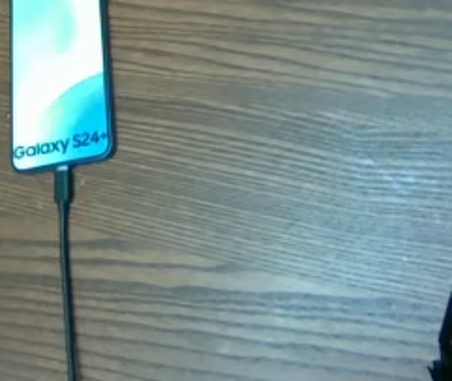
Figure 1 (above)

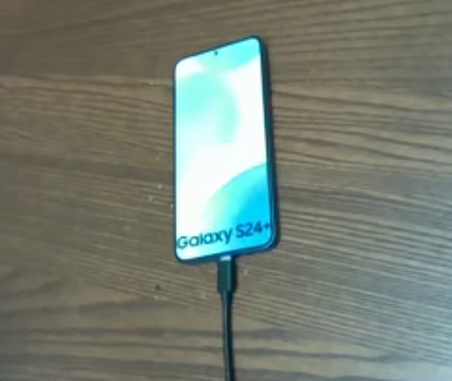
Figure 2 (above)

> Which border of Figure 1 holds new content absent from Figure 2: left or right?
Right.
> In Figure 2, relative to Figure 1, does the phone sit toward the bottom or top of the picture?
Bottom.
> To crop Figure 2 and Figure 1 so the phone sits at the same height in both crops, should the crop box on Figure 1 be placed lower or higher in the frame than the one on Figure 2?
Higher.
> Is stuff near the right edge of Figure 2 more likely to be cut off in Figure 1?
No.
